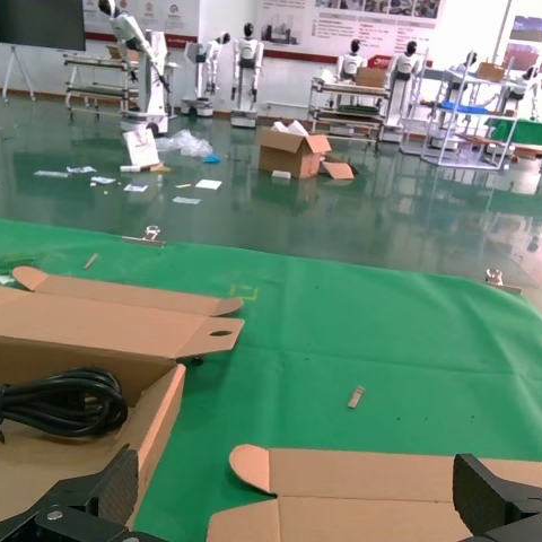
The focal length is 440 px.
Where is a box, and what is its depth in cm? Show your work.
Location: (293, 153)
Opposite edges: (260, 150), (320, 158)
Size in the image = √((320 - 260)² + (158 - 150)²) = 61 px
Actual size ≈ 57.1 cm
Depth = focal length × actual size / size in the image = 440 × 57.1 / 61 = 411.9 cm
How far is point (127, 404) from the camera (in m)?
0.364
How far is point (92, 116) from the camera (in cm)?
550.3
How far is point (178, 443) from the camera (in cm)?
36.8
